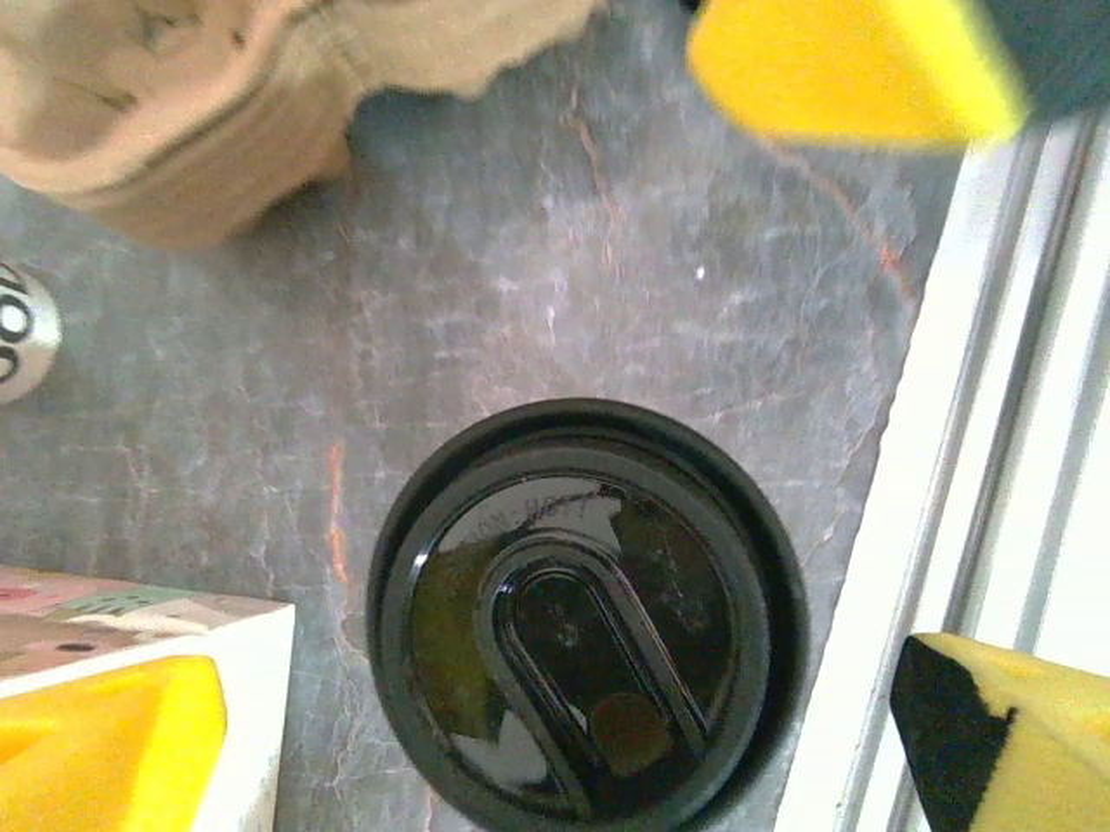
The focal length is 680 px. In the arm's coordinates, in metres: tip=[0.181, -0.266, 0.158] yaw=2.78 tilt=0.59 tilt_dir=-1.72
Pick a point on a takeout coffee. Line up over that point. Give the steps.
Takeout coffee: at (587, 616)
Going straight down, the gripper lands at: (584, 625)
Offset right in the image ≈ 0.001 m
Offset up in the image ≈ 0.001 m
Image right, in the arm's axes = (cos(yaw), sin(yaw)) = (cos(2.78), sin(2.78)) = (-0.935, 0.354)
Image up, in the arm's axes = (-sin(yaw), cos(yaw)) = (-0.354, -0.935)
Move = offset right × image right + offset up × image up = 0.001 × (-0.935, 0.354) + 0.001 × (-0.354, -0.935) = (-0.001, -0.001) m
Goal = tip + move = (0.181, -0.266) + (-0.001, -0.001) = (0.180, -0.267) m
Length of the move = √((-0.001)² + (-0.001)²) = 0.001 m
Lined up before moving (within 0.02 m)? 0.001 < 0.02, so yes
